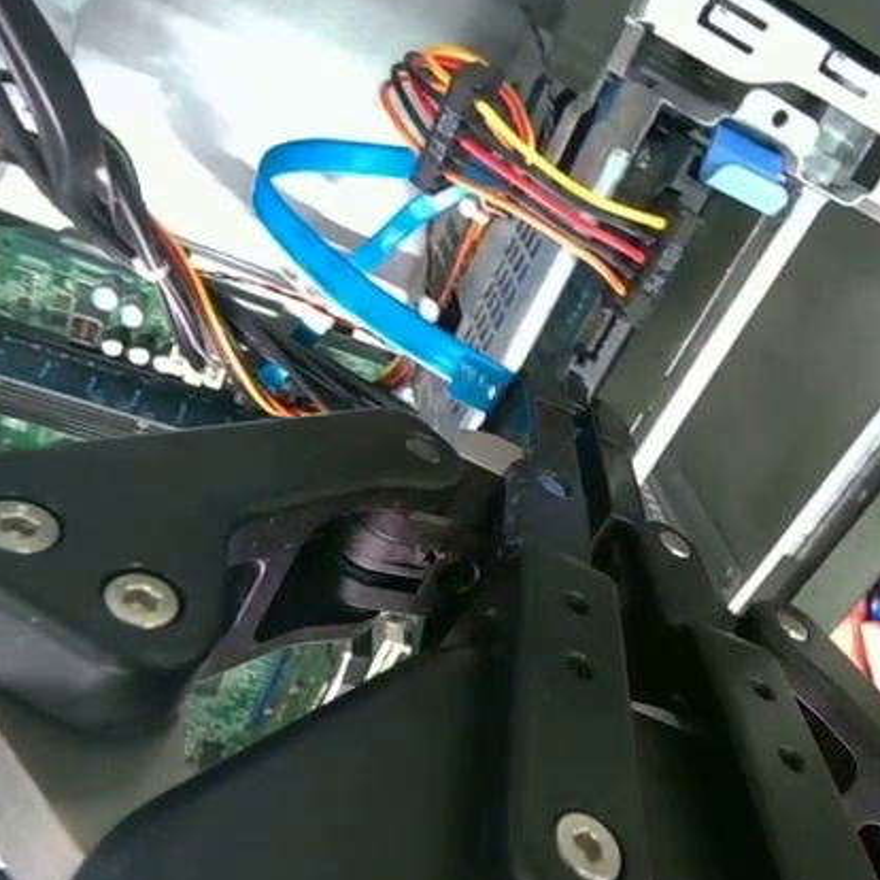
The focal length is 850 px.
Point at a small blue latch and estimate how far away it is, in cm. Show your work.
Pixel: (742, 166)
Edge pixels: (708, 150), (788, 189)
Apparent size = sqrt((788 - 708)^2 + (189 - 150)^2) = 89 px
Real size ≈ 1.7 cm
Distance = focal length * real size / apparent size = 850 * 1.7 / 89 = 16.2 cm
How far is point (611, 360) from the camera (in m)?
0.187
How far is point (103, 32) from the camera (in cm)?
26.7
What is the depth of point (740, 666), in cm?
9.3
